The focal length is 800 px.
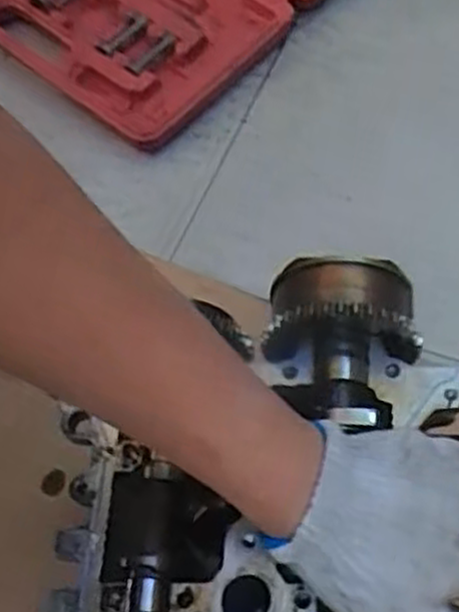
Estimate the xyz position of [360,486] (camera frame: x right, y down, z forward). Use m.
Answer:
(0.058, 0.080, 0.343)

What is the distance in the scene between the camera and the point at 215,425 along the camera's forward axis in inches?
12.38

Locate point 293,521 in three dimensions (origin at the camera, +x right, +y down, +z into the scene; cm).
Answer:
(2.7, 9.2, 33.5)

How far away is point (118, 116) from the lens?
0.701 metres

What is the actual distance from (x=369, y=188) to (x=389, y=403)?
26.8 centimetres

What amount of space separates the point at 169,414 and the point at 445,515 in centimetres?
12.6

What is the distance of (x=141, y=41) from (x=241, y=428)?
50.1 cm

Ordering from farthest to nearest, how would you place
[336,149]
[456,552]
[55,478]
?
[336,149] → [55,478] → [456,552]

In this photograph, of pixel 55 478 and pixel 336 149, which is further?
pixel 336 149

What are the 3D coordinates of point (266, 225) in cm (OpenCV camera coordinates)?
(3.2, -6.4, 66.0)

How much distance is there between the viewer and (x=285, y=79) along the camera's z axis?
0.723 m

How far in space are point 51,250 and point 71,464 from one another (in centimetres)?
31.7

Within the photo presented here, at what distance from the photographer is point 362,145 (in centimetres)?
68.0

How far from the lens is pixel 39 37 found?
0.751 metres

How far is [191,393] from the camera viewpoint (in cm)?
31.2

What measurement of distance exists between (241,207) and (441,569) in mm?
409

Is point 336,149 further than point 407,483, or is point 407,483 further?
point 336,149

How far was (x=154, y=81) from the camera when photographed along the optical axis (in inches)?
27.59

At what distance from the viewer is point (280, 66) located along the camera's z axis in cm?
72.8

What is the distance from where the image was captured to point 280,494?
33.1 centimetres

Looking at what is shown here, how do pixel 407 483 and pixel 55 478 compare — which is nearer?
pixel 407 483

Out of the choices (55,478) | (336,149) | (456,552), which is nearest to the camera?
(456,552)

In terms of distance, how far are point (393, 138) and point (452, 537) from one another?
42.1cm
